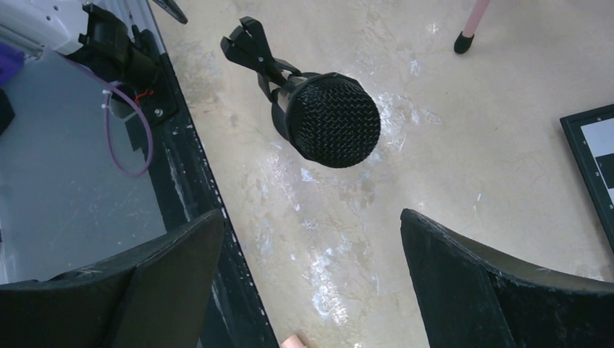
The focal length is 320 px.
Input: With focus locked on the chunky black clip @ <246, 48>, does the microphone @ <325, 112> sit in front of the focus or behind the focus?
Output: in front of the focus
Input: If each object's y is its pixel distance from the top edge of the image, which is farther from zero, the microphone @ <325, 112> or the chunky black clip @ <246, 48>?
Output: the microphone
